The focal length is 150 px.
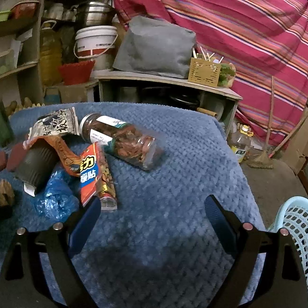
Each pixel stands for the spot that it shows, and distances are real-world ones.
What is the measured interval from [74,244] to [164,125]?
29.7cm

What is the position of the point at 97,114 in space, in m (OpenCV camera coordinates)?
(-0.104, -0.072, 0.247)

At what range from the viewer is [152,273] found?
0.10m

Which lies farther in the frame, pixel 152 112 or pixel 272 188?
pixel 272 188

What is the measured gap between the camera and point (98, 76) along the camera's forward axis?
0.68 meters

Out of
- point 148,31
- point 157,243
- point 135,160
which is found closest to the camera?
point 157,243

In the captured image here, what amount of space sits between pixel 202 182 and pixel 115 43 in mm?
1035

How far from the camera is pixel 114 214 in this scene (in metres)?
0.16

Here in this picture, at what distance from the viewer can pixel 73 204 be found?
0.436ft

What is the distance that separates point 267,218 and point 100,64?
1.50 m

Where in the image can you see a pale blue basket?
(305, 237)

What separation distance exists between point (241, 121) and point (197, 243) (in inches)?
48.46

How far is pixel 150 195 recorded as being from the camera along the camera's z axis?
18.2 centimetres

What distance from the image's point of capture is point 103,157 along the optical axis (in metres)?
0.19

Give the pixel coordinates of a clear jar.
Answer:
[121,141]

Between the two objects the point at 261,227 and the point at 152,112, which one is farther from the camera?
the point at 152,112

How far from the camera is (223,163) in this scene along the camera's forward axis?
23.4cm

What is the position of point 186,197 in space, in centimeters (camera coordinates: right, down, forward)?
(4.2, 5.6, 18.1)

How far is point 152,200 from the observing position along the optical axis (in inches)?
6.96
